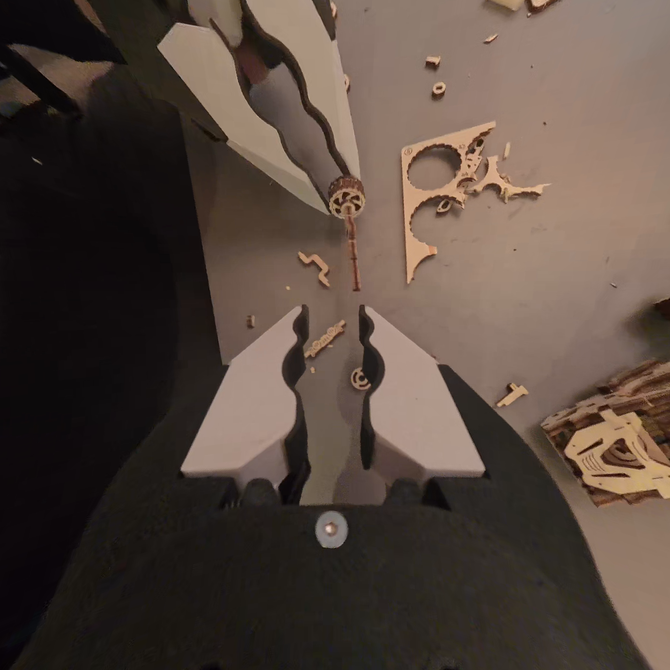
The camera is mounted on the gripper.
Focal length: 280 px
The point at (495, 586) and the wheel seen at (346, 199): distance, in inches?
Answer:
6.6
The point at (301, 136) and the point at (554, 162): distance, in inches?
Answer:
6.6
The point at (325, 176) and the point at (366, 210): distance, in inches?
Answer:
1.6
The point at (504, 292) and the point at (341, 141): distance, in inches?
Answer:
4.8
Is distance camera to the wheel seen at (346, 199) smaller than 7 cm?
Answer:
No.
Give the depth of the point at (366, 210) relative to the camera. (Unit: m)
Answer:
0.188
